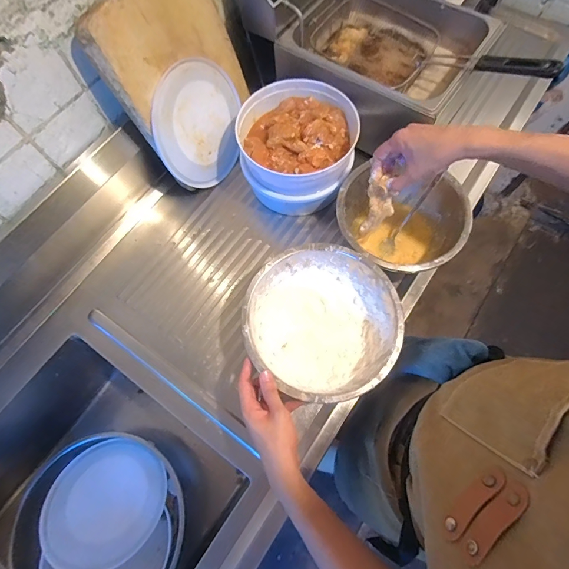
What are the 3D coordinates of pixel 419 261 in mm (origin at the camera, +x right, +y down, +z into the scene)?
(246, -43, 623)

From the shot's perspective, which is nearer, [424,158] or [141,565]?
[424,158]

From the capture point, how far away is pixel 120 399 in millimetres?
775

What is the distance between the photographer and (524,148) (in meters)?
0.389

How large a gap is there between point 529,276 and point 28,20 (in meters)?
1.833

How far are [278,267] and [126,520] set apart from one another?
530 mm

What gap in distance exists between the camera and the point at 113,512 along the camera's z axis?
615 mm

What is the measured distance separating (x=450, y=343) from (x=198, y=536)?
652 mm

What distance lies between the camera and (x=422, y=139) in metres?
0.446

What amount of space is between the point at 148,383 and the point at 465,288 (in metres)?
1.319

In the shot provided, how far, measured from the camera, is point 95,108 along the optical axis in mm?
549

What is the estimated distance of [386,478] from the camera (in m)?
0.450

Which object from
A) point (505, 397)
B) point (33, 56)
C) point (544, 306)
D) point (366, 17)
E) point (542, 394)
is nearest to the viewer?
point (542, 394)

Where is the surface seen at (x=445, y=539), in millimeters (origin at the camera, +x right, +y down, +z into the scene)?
(127, 201, 268)

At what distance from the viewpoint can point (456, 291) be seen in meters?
1.438

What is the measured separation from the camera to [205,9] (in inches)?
21.99

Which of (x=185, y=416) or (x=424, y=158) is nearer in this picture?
(x=424, y=158)

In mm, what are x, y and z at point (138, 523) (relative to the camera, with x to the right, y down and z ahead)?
(-260, 426, 607)

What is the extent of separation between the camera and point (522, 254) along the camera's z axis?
154.0cm

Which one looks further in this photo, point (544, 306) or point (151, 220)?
point (544, 306)

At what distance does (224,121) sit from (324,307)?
40.8cm

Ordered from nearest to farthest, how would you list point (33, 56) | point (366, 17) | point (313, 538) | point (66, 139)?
point (313, 538)
point (33, 56)
point (66, 139)
point (366, 17)

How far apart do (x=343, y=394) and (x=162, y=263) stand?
0.415m
